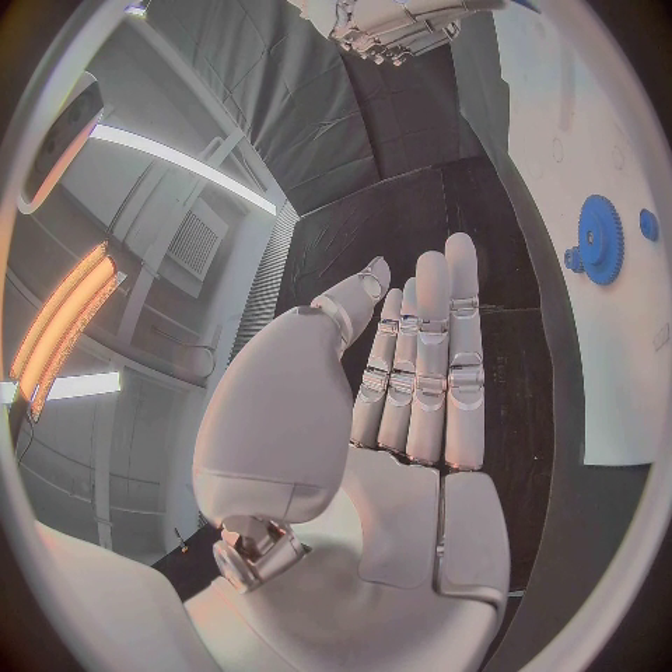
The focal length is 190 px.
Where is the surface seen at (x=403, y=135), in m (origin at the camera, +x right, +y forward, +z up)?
(0.379, 0.846, 0.962)

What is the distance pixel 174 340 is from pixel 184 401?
457mm

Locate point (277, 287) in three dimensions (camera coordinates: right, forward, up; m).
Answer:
(-0.463, 1.354, 0.299)

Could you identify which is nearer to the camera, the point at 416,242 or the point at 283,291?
the point at 416,242

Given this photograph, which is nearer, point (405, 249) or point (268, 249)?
point (405, 249)

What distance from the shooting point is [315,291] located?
111.1cm

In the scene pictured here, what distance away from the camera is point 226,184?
4.144 ft

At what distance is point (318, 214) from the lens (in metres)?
1.39

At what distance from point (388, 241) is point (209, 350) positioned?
67.85 inches

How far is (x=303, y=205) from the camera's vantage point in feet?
4.77

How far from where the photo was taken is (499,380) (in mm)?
557

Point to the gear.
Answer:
[604,237]

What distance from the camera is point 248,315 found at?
1464 millimetres

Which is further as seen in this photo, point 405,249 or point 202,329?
point 202,329

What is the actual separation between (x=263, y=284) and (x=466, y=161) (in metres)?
1.63

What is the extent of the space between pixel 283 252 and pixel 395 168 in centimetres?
100.4

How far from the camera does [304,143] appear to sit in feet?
3.38

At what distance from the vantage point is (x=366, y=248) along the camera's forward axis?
1.01 meters
